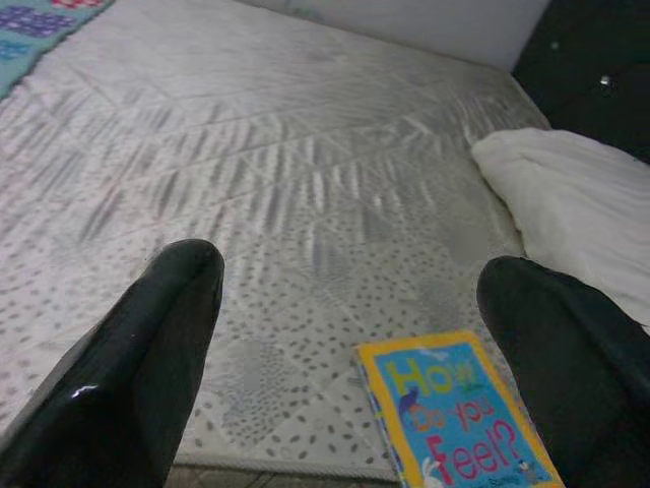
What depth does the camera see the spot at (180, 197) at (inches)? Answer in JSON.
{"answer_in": 23.1}
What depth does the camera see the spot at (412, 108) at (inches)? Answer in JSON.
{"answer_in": 41.0}
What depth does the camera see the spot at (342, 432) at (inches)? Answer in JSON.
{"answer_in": 16.1}
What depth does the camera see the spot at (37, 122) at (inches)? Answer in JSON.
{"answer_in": 24.9}
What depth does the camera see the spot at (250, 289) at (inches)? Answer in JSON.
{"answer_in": 19.8}
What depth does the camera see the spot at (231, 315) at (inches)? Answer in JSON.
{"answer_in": 18.5}
